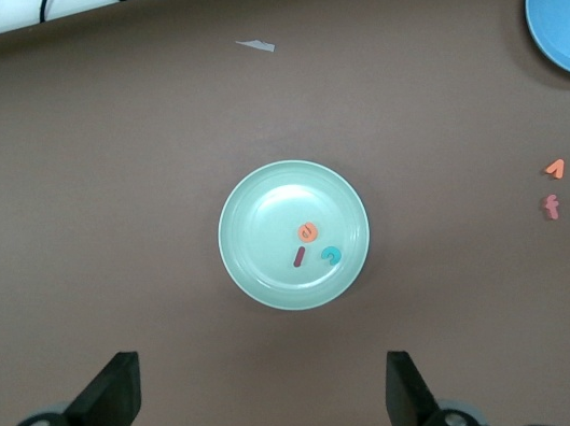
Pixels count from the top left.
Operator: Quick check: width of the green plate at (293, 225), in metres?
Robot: About 0.197 m across.
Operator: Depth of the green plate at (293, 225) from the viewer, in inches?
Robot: Close to 22.2 in.
